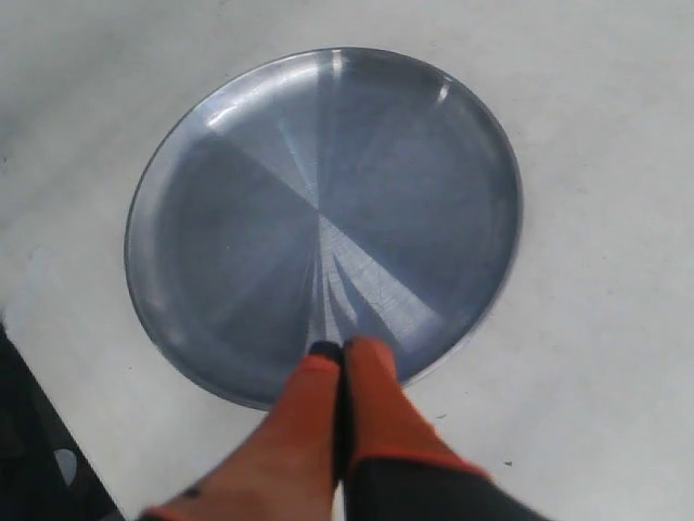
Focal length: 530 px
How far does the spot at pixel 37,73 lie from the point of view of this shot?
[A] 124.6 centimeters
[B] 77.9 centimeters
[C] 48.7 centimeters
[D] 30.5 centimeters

C

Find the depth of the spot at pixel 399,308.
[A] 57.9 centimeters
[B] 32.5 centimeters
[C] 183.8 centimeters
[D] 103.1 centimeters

B

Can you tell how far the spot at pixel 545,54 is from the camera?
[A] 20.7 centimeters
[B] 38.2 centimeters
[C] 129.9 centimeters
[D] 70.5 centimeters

B

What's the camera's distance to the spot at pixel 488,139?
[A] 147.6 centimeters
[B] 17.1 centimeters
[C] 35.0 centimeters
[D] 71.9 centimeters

C

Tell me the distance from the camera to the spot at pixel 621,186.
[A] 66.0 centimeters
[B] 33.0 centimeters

B

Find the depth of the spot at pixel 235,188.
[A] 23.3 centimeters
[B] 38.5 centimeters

B

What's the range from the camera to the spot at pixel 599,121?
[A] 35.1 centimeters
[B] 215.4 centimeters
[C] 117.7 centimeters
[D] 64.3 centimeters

A

